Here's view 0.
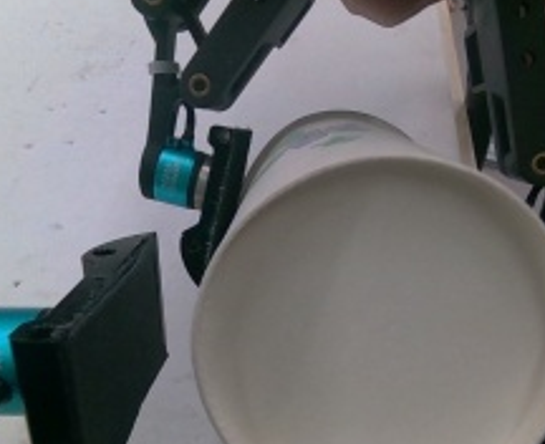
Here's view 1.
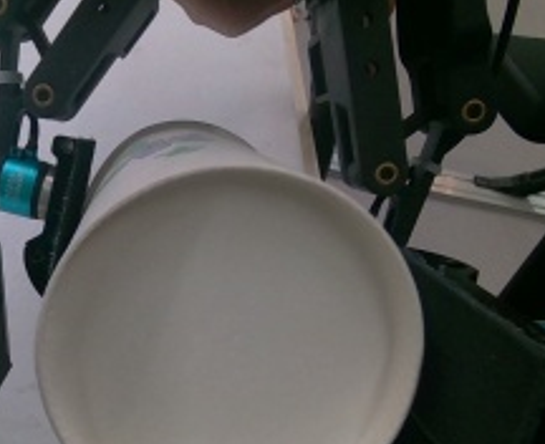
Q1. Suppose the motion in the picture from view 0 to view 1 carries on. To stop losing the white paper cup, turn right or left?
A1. left

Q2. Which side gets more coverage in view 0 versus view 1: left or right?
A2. left

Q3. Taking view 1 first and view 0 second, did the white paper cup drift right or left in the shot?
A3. right

